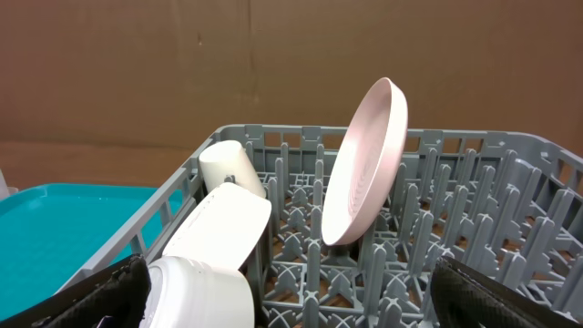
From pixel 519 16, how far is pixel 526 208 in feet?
1.02

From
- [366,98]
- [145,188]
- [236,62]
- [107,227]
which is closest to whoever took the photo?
[366,98]

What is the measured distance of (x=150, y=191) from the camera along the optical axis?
482 millimetres

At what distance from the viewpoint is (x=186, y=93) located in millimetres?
619

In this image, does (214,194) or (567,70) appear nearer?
(214,194)

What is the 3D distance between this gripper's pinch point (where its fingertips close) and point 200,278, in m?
0.09

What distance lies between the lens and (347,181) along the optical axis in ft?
1.23

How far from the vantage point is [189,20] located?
555mm

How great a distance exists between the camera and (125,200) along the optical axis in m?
0.47

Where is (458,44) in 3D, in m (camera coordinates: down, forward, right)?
(-0.204, 0.503, 0.291)

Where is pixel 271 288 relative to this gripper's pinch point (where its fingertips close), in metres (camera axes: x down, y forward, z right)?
(0.094, 0.207, -0.018)

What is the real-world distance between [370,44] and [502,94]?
0.834ft

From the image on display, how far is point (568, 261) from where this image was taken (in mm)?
330

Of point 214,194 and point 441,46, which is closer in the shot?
point 214,194

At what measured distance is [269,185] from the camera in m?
0.38

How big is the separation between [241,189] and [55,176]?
0.48 meters

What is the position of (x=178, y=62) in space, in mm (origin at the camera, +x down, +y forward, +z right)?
(-202, 592, -221)

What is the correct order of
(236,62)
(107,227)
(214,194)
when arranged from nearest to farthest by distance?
(214,194) < (107,227) < (236,62)

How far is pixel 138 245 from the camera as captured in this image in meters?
0.27

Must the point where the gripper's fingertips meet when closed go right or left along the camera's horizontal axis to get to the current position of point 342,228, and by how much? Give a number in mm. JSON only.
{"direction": "right", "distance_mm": 57}

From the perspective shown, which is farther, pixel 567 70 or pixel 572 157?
pixel 567 70

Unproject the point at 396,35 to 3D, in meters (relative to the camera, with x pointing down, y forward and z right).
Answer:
(-0.222, 0.512, 0.188)

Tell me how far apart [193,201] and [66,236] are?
19.0 cm

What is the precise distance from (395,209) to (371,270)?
181mm

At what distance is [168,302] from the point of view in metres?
0.15

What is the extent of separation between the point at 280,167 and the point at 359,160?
103 mm

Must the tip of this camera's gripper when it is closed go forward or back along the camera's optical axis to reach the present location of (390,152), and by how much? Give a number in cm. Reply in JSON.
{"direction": "forward", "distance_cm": 13.7}
